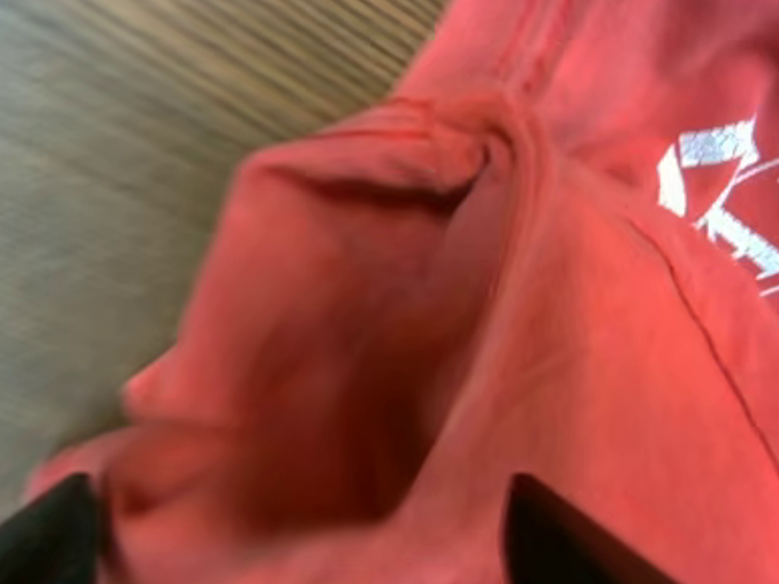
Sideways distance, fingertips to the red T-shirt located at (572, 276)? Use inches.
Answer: right 2.2 in
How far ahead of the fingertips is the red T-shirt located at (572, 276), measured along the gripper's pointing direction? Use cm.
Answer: roughly 4.8 cm
